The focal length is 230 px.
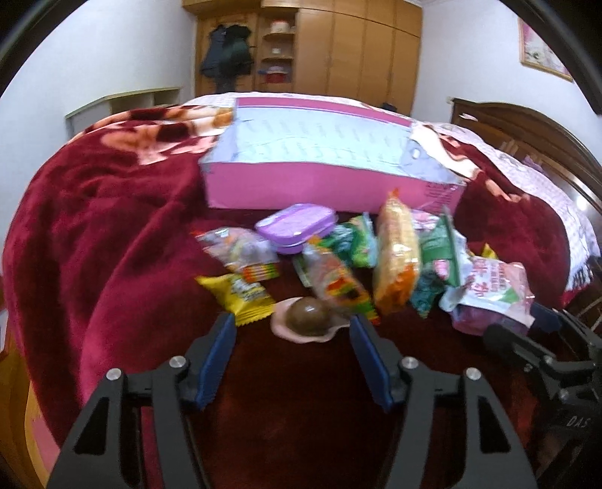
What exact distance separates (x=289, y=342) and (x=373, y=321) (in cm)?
5.5

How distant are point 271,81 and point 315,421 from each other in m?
3.308

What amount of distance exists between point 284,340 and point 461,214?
285 mm

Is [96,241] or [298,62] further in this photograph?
[298,62]

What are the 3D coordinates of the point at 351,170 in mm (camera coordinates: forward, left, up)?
(183, -52, 74)

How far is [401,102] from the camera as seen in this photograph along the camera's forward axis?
2288 mm

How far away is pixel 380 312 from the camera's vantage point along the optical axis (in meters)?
0.141

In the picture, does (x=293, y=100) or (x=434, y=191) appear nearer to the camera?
(x=434, y=191)

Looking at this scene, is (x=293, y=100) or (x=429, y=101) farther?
(x=429, y=101)

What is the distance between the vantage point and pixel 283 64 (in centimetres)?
224.8

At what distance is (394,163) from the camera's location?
0.340 metres

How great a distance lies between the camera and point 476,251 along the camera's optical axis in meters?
0.199

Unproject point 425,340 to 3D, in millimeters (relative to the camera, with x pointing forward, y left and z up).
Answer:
(128, -90, -56)

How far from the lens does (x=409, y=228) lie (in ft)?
0.463

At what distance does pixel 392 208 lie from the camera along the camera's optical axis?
0.161 metres

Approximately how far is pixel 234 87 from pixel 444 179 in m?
3.405

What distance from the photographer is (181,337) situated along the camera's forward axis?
0.376 ft
